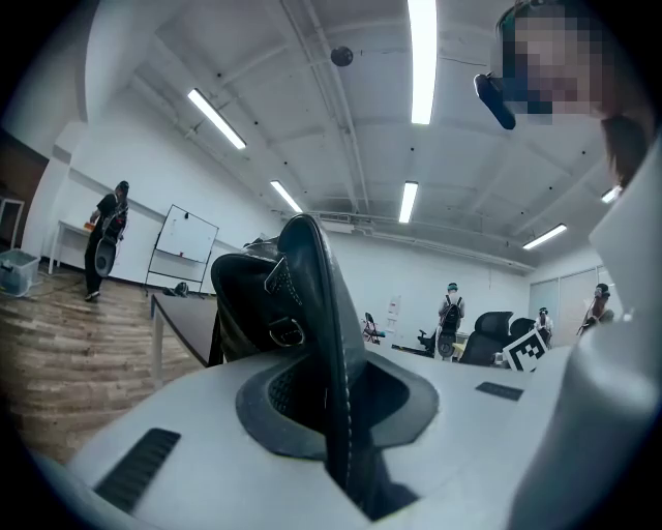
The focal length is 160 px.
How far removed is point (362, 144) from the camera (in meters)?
2.390

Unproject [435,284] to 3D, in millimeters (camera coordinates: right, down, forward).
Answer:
(2754, 550, 3678)

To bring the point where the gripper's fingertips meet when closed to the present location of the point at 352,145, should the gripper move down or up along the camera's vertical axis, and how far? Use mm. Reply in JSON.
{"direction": "up", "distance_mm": 2164}

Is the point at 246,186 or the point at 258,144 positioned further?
the point at 246,186

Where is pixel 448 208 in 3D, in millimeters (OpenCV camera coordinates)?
(2961, -1395, 3321)

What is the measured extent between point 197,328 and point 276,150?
3527 mm

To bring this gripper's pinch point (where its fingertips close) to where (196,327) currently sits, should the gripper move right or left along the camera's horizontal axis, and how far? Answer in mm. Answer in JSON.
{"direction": "left", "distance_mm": 565}

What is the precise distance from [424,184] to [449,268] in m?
2.310

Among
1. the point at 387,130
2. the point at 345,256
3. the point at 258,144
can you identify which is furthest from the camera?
the point at 345,256

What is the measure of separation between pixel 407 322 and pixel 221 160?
5.923m

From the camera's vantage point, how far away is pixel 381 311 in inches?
154.78

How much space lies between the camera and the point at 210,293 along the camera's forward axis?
3.409 m

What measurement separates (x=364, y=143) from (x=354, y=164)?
507 millimetres

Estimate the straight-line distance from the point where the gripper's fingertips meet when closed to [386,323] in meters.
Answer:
4.236

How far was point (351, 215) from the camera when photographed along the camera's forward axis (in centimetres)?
411.0

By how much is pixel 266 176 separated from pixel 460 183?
4.519 metres

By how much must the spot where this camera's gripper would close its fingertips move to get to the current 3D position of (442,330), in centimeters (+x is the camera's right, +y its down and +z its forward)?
(186.2, 109.1, 210.2)

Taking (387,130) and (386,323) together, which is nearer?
(387,130)

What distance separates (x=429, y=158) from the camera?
225.4cm

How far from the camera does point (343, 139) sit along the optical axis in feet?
7.482

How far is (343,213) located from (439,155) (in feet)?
8.024

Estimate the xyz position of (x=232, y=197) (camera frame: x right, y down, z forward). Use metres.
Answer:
(-2.553, -1.701, 3.445)

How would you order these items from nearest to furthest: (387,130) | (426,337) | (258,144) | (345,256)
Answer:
(387,130) < (258,144) < (426,337) < (345,256)

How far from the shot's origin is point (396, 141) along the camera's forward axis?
2.142 metres

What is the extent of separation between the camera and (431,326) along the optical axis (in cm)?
346.0

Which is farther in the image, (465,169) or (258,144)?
(258,144)

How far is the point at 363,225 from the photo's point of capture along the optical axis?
4079 millimetres
